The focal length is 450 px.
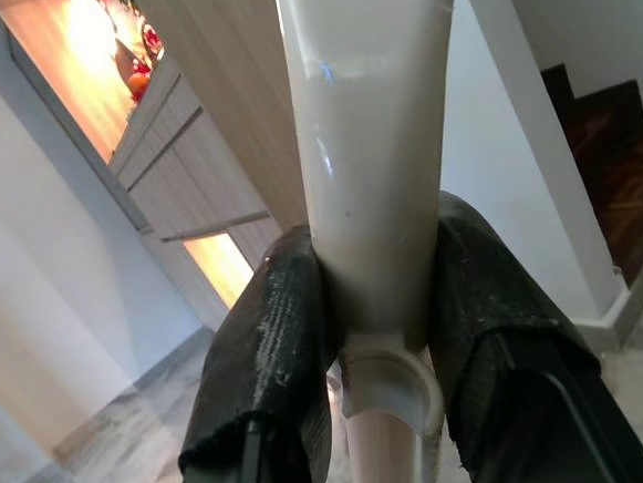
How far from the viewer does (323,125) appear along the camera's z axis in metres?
0.07

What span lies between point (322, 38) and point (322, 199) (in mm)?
23

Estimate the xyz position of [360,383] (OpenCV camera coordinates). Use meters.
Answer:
(0.007, 0.024, 0.076)

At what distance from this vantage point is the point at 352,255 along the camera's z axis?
0.234 feet

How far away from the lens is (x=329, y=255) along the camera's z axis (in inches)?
2.93

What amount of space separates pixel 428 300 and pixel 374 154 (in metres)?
0.03

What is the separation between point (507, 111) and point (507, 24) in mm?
187

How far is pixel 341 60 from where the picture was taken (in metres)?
0.06

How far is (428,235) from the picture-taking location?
0.07m

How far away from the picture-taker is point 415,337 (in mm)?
78

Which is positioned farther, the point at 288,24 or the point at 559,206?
the point at 559,206

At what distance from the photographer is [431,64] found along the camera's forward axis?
63 mm

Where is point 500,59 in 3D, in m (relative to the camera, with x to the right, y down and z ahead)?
(0.402, -0.408, 1.004)

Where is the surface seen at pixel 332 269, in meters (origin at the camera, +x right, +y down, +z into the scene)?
(0.002, 0.005, 0.075)

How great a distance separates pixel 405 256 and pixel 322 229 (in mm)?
14

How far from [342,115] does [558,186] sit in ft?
3.86

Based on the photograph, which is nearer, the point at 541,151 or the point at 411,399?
the point at 411,399

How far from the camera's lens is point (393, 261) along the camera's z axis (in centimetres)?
7.0

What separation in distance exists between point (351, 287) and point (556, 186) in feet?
3.82

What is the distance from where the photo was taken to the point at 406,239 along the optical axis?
0.07 m
